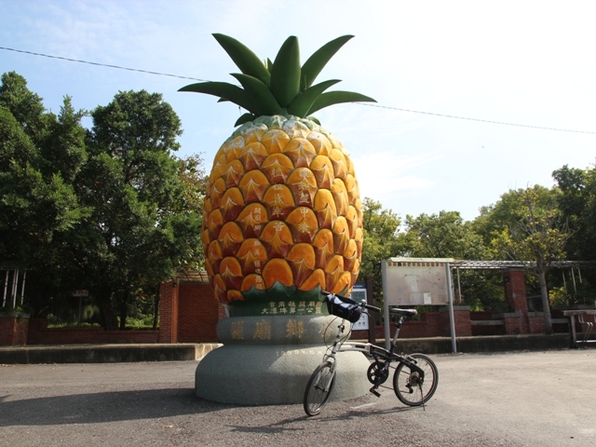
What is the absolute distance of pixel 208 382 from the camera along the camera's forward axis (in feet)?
20.4

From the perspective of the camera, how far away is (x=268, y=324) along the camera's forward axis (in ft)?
20.6

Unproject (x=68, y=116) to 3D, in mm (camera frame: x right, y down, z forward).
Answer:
(-7541, -3502, 16288)

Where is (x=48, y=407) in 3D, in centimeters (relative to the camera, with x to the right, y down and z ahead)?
(-295, 218, 586)

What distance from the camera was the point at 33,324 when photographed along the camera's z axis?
16.9m

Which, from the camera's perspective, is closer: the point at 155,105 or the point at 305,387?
the point at 305,387

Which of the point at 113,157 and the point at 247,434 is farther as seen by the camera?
the point at 113,157

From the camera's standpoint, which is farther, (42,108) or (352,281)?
(42,108)

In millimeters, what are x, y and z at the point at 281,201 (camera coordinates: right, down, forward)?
(-208, -278, 6335)

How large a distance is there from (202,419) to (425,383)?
266 cm

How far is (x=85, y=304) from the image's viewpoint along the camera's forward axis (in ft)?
81.2

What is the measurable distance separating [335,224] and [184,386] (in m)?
3.56

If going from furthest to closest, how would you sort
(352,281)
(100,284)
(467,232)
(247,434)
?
(467,232), (100,284), (352,281), (247,434)

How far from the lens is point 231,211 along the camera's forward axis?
6474 mm

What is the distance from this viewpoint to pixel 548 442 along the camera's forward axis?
14.0ft

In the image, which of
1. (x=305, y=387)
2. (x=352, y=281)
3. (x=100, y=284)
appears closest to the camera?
(x=305, y=387)

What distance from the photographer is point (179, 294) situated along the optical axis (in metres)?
20.0

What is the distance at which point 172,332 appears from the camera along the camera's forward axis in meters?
17.5

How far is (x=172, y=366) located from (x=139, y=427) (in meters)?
7.23

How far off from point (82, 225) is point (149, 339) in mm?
4544

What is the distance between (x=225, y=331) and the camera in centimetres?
661

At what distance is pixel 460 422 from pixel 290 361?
2.02m

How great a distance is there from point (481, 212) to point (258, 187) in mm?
45989
